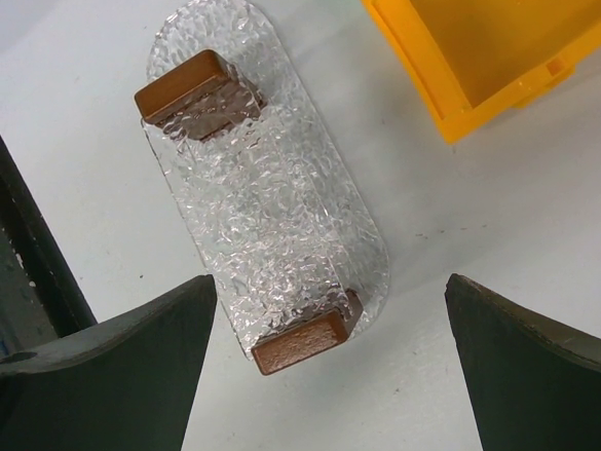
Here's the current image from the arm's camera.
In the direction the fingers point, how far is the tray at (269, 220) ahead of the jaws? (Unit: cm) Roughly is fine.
approx. 13 cm
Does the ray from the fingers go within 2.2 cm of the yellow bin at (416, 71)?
no
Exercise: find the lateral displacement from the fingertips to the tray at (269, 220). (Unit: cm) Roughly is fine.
5 cm to the left
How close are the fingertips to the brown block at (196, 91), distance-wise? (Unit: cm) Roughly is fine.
approx. 16 cm
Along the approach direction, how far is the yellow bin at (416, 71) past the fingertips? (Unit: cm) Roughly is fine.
approx. 16 cm
